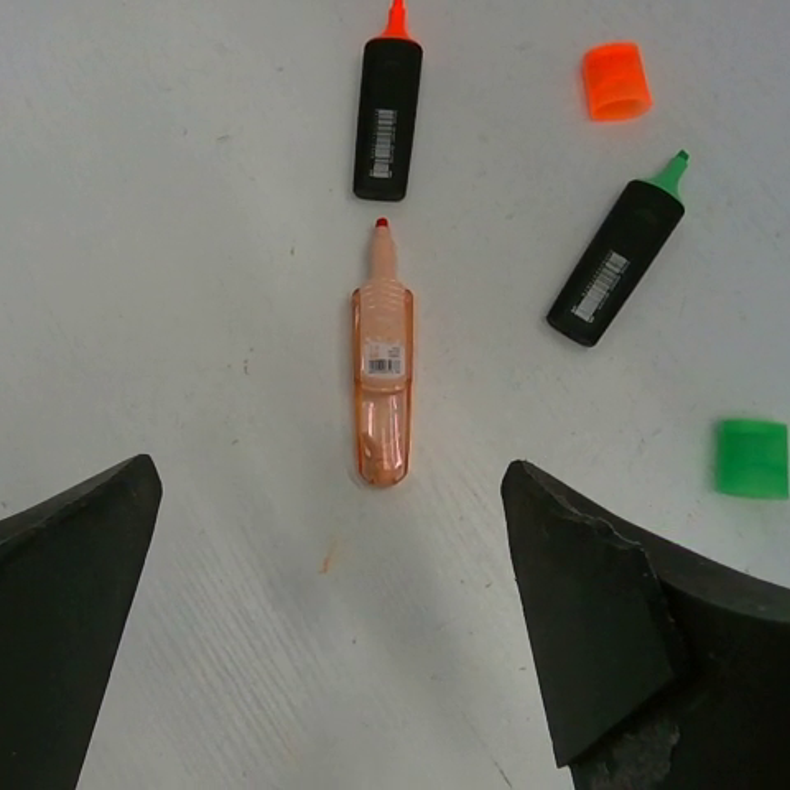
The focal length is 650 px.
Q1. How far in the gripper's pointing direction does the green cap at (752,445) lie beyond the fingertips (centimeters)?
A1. About 6.9 centimetres, forward only.

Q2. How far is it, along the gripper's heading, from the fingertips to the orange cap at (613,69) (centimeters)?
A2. 22.1 centimetres or so.

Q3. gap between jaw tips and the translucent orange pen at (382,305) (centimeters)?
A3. My estimate: 13.7 centimetres.

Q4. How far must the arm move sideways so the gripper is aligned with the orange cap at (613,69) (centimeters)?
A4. About 12.2 centimetres right, I think.

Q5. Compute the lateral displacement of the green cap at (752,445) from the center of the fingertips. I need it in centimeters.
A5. About 16.6 centimetres right, I think.

